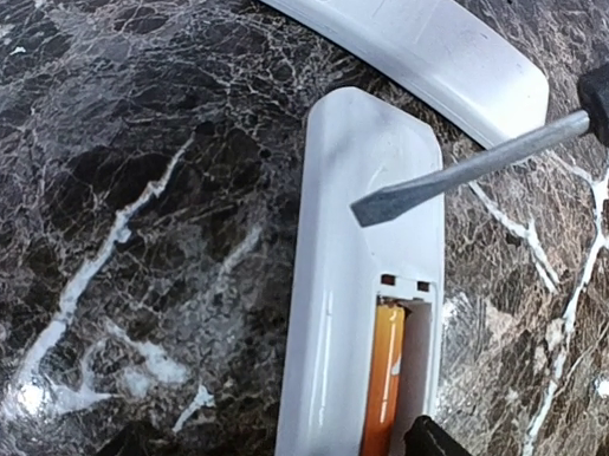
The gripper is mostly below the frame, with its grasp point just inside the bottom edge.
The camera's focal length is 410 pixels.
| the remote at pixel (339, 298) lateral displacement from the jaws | 1.4 centimeters right |
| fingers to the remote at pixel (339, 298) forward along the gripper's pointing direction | 1.7 centimeters |
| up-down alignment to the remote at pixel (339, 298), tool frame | 3.3 centimeters up |
